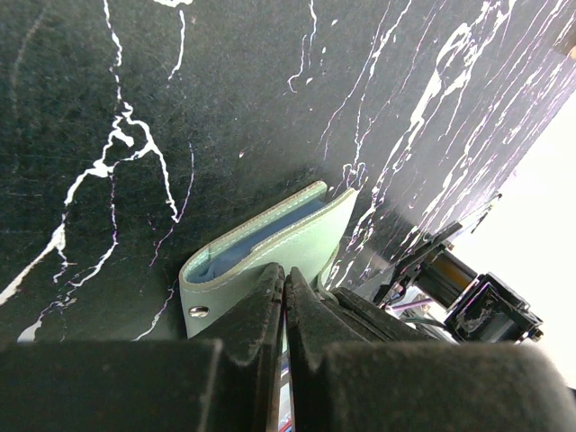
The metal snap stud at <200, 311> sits 13.7 centimetres from the camera.
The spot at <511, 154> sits 50.6 centimetres from the camera.
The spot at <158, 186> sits 9.8 centimetres from the camera.
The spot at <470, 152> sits 32.6 centimetres from the camera.
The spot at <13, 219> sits 7.6 centimetres from the camera.
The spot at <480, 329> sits 44.1 centimetres from the camera.
